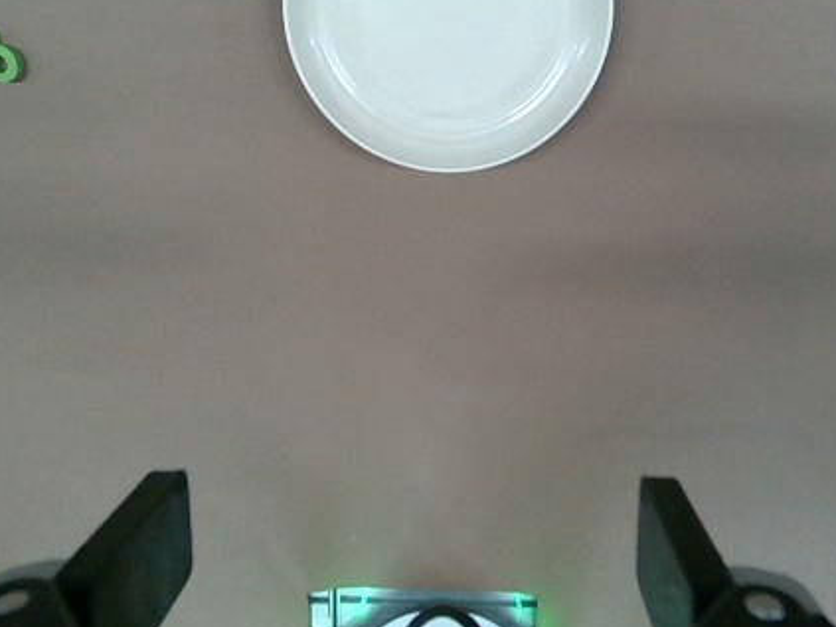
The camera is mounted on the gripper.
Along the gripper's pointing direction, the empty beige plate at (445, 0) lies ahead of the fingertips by 32.9 centimetres.
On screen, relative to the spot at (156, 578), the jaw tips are higher.
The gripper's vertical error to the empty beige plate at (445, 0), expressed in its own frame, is 15.5 centimetres up.
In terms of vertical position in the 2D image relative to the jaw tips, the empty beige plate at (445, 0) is further up.
